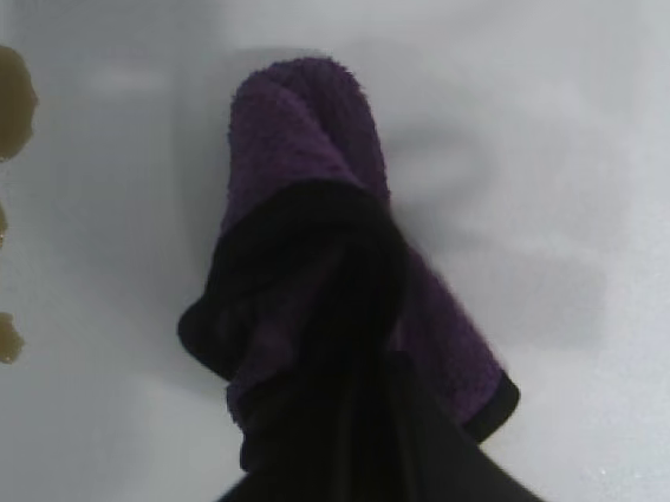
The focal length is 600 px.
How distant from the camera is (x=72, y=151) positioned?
0.532 feet

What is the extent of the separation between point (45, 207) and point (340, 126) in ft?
0.277

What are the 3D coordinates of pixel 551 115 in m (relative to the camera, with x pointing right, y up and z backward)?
(0.051, 0.032, -0.141)

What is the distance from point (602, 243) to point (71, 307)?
0.141 m

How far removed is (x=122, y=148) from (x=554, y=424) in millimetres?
133

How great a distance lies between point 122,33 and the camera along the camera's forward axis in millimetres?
153

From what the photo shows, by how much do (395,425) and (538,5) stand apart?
3.98 inches

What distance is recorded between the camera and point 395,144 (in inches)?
5.81

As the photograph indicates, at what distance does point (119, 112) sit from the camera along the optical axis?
0.158 meters

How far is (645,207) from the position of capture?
14.2cm

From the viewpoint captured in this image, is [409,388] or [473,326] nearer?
[409,388]

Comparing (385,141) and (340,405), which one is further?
(385,141)

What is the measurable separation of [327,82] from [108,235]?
0.238ft

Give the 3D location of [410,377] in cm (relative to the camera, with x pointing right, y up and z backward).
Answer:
(1.3, -2.2, -10.6)

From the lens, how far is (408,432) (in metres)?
0.088

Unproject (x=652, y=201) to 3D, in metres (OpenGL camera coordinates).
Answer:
(0.075, 0.012, -0.141)

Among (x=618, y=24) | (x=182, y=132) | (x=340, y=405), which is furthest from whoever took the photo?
(x=182, y=132)

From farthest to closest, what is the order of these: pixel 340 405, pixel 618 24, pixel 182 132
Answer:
pixel 182 132 > pixel 618 24 > pixel 340 405

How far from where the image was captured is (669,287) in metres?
0.145

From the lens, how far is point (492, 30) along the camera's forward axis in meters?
0.139

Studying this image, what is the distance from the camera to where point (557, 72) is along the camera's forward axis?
0.455 feet

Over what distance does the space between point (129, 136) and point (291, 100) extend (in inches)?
1.82
